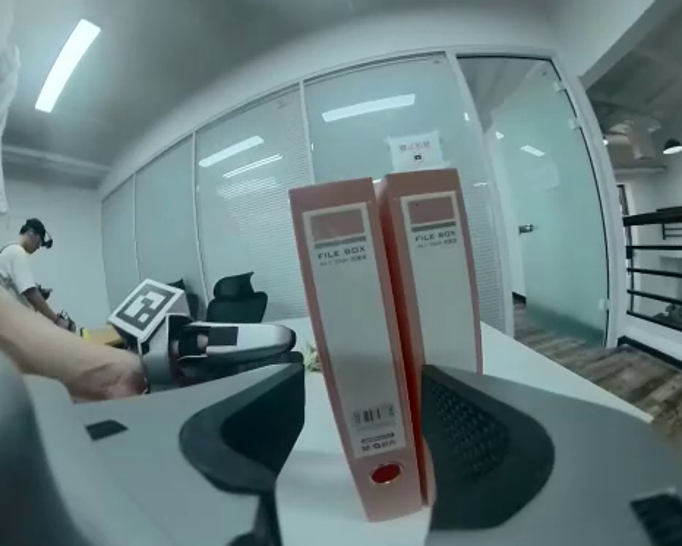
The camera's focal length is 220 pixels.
Which of pixel (419, 252) and pixel (207, 264) is at the front, depth-wise? Format: JSON
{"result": "pixel (419, 252)"}
Tell me the distance between pixel (207, 264) and pixel (243, 356). Measure in cm. Format: JSON
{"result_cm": 186.5}
how far past pixel (451, 353) is pixel (243, 356), depth-wise
Measure in cm. Format: JSON
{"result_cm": 2.4}
